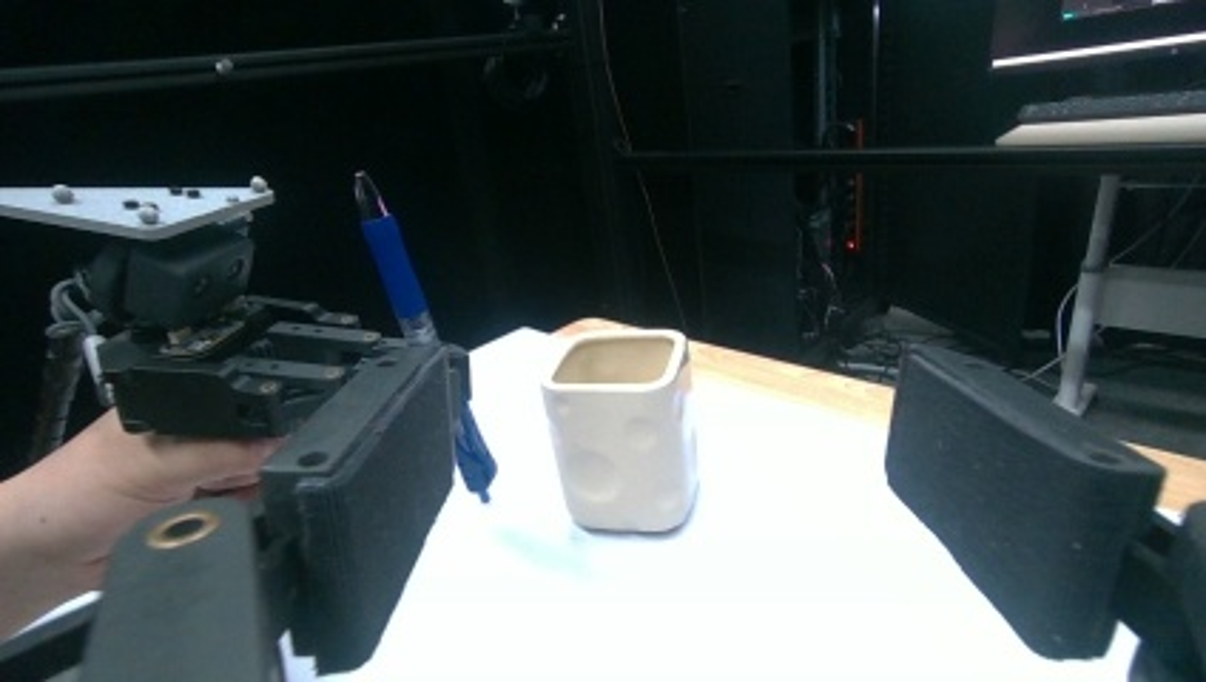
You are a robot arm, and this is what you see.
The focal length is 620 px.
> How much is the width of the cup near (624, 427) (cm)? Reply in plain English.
To fit around the cup near (624, 427), the fingers should spread 8.1 cm.
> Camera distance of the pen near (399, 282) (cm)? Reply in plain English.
The z-distance from the camera to the pen near (399, 282) is 23.0 cm.
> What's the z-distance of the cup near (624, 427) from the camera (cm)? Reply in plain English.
The image puts the cup near (624, 427) at a depth of 34.9 cm.
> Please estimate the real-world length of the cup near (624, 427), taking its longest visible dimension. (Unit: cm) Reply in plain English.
Based on the photo, the length of the cup near (624, 427) is estimated at 12.9 cm.
